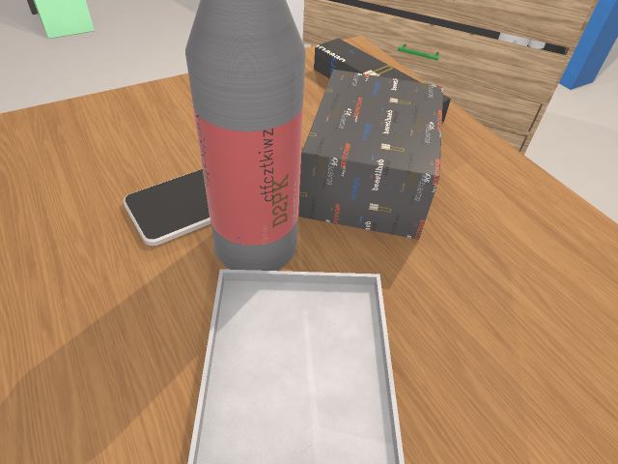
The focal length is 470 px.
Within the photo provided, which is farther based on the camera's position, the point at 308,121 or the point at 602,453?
the point at 308,121

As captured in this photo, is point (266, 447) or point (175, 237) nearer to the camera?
point (266, 447)

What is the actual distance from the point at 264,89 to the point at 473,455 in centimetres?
27.5

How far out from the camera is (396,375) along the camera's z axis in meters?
0.350

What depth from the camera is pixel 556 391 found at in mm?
348

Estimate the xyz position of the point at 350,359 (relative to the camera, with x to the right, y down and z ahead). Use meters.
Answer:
(0.031, 0.096, 0.354)

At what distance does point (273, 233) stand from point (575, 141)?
1.979 m

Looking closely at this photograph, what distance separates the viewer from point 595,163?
1.851 metres

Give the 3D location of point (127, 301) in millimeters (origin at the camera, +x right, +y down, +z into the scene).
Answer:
(-149, 57, 383)

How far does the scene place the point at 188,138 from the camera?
537mm

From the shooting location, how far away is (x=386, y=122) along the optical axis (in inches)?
17.30

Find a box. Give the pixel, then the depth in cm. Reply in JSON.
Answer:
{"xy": [373, 154], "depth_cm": 40.5}

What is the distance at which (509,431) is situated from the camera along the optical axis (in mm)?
326

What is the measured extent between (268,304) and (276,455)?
0.119 m

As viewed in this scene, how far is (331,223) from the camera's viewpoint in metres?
0.455

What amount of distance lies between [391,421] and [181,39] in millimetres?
2468

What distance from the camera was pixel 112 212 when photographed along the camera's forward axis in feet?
1.480

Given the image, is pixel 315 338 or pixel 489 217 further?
pixel 489 217
